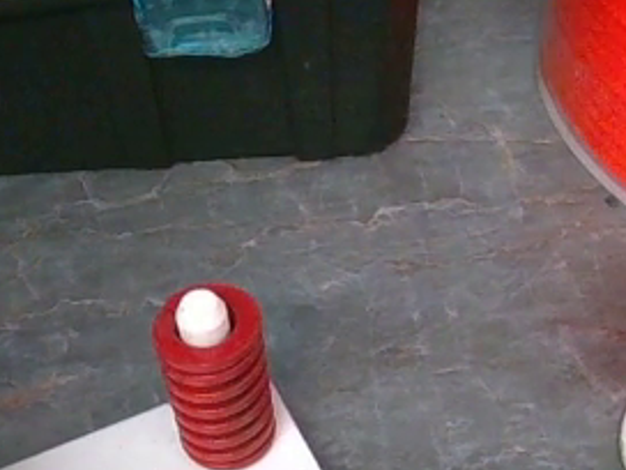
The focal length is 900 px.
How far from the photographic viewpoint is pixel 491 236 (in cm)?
34.4

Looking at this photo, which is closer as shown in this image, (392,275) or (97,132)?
(392,275)

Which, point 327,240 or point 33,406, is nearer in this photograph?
point 33,406

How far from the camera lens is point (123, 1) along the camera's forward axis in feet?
1.026

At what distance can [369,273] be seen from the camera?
335 mm

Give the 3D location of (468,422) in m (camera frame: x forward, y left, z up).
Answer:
(0.287, -0.048, -0.059)

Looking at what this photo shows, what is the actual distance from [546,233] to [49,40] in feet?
0.634

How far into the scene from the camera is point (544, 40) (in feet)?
1.313

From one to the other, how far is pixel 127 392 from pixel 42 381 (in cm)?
3.3

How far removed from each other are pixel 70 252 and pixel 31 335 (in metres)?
0.044

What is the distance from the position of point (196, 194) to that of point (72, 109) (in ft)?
0.200

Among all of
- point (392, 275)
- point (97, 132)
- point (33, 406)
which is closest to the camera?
point (33, 406)

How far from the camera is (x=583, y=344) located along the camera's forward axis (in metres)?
0.307

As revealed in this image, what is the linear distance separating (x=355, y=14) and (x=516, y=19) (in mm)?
140

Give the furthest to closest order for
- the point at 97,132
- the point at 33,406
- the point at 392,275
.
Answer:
the point at 97,132, the point at 392,275, the point at 33,406

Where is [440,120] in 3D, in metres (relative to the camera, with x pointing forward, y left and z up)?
(0.393, -0.050, 0.046)

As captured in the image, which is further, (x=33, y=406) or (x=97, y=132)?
(x=97, y=132)

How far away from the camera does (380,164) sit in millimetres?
377

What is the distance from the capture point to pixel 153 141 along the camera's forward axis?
37.1 cm

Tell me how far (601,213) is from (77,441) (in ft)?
0.673

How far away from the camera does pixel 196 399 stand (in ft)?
0.778

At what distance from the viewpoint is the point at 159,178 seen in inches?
15.00

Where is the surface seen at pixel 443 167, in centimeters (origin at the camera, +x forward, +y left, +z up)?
(37.3, -4.9, 2.5)
